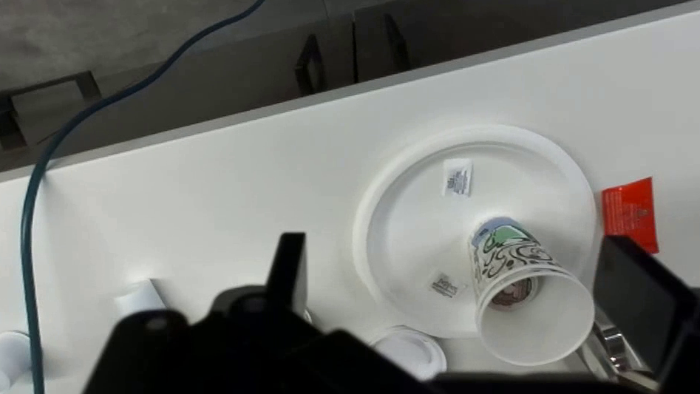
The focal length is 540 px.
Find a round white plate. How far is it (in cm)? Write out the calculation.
Position in the image: (415, 222)
Endpoints: (367, 285), (575, 163)
Size in the image = sqrt((575 - 367)^2 + (285 - 163)^2) = 241 px
True size ≈ 22.3 cm
Depth = focal length * true size / size in the image = 540 * 22.3 / 241 = 50.0 cm
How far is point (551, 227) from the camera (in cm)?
51.8
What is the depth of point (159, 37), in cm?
133.1
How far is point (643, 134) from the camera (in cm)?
49.2
